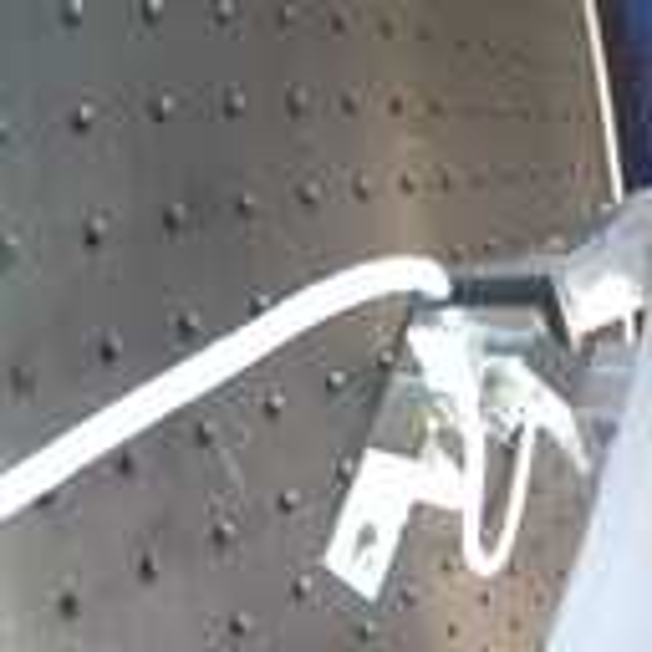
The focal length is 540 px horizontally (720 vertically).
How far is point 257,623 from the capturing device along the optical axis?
0.547ft

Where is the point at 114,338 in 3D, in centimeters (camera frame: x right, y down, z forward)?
(-5.7, 0.2, 14.2)

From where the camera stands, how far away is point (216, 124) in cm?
16.1

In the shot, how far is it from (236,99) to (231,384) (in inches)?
2.65

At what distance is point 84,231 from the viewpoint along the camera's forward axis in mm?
136

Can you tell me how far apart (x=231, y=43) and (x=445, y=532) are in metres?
0.167

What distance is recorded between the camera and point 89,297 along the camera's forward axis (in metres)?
0.137

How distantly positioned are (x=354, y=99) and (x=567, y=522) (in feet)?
0.719

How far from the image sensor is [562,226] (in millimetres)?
286

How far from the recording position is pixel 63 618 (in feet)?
0.427

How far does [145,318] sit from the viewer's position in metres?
0.147

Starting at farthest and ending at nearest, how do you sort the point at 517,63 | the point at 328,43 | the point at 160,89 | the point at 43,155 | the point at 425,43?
the point at 517,63
the point at 425,43
the point at 328,43
the point at 160,89
the point at 43,155

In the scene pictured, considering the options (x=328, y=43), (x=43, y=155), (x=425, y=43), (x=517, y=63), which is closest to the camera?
(x=43, y=155)

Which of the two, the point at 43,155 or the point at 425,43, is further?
the point at 425,43

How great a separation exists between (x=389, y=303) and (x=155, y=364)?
0.092m

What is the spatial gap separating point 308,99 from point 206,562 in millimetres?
120

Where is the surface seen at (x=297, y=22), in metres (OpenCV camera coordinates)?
(-0.009, -0.081, 0.179)

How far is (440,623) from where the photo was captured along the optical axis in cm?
22.0

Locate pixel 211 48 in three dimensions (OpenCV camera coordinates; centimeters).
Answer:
(-3.5, -6.6, 15.9)

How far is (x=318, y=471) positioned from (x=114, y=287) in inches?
3.23

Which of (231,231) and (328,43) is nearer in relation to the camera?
(231,231)

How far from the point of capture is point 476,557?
0.721 ft
